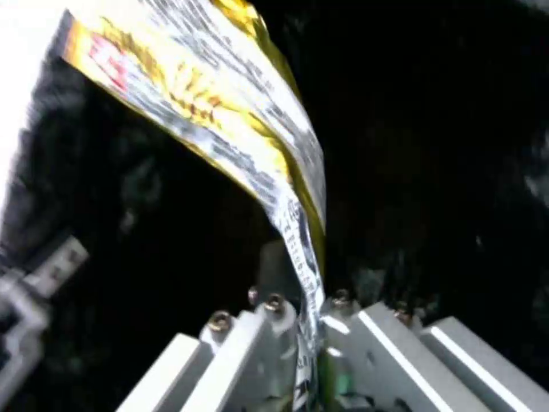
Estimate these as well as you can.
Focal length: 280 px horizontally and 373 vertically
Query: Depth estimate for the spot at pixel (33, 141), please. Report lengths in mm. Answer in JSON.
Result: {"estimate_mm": 159}
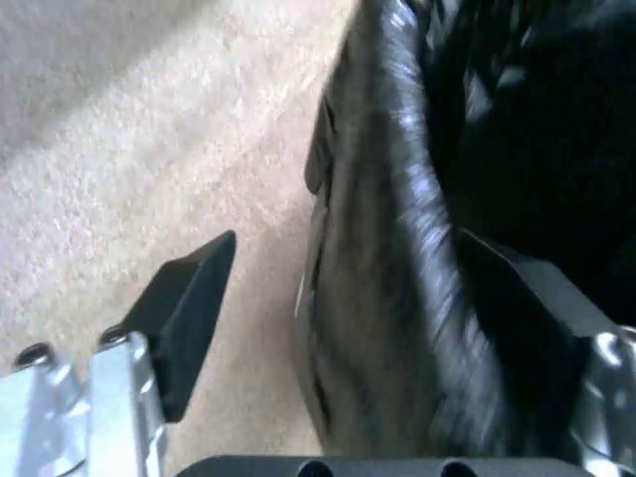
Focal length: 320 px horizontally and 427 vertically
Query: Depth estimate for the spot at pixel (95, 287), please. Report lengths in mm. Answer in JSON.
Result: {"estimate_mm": 284}
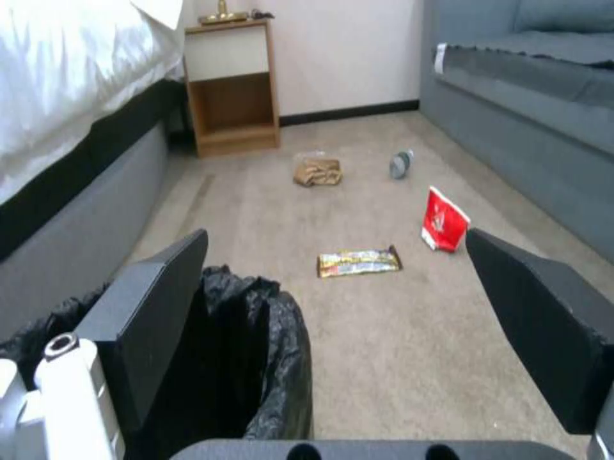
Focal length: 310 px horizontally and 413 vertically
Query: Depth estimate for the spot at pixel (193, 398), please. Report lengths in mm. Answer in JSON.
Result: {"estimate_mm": 334}
